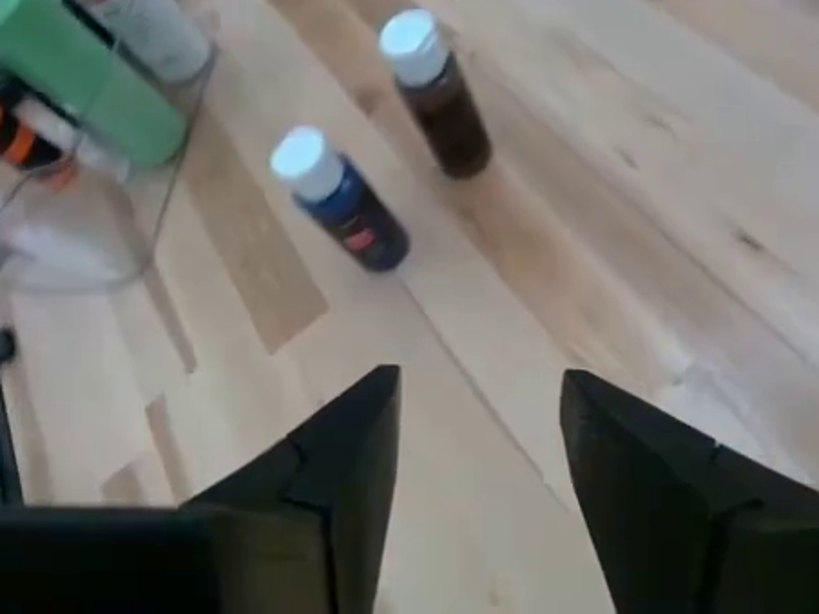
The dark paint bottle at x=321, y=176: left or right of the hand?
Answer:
left
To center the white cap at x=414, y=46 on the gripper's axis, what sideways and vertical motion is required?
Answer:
left 19 mm, up 66 mm
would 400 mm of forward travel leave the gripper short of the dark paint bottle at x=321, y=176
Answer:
no
